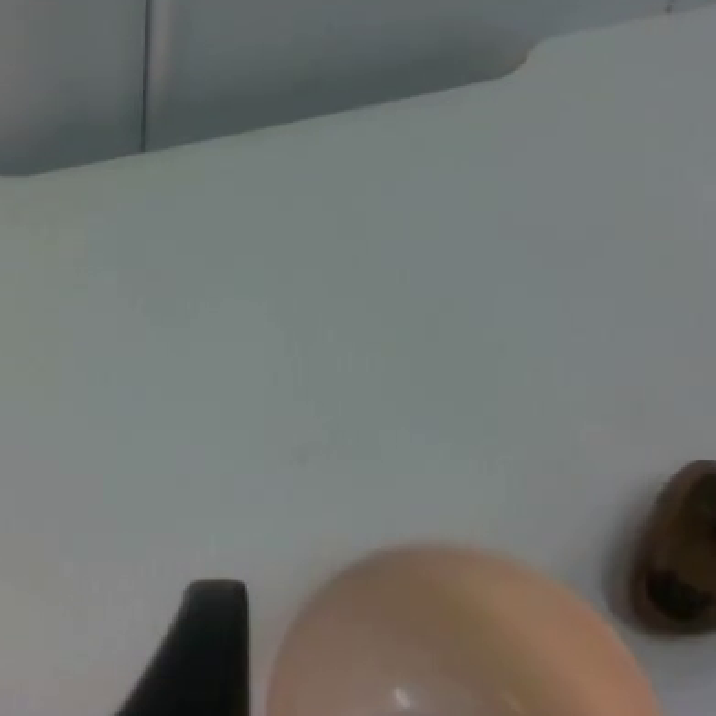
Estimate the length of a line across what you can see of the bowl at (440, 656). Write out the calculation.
Actual size ≈ 13.1 cm
Opposite edges: (277, 656), (630, 656)
Size in pixels = 630 − 277 = 353 px
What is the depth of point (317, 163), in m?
0.682
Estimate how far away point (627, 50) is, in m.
0.787
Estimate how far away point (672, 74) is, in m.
0.775
